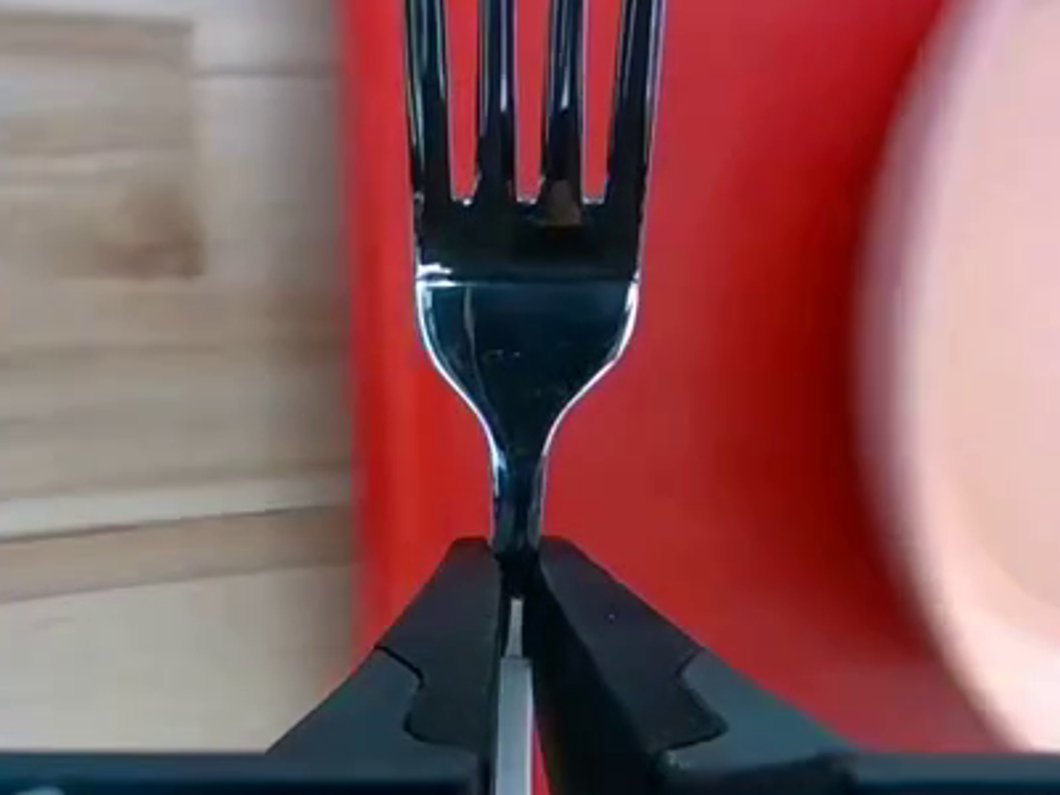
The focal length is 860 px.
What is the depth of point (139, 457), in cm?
15.9
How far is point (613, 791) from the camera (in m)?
0.07
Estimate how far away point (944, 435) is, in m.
0.20
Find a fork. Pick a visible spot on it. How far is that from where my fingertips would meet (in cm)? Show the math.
Where the fingertips would meet: at (520, 582), depth ~ 11.0 cm
Fork: at (526, 255), depth ~ 9.4 cm
Forward = object depth - fingertip depth = 9.4 - 11.0 = -1.6 cm
Right of the fingertips ~ -0.1 cm
Down from the fingertips ~ -3.8 cm
Total distance = sqrt(forward**2 + right**2 + down**2) = sqrt((-1.6)**2 + (-0.1)**2 + (-3.8)**2) = 4.1 cm
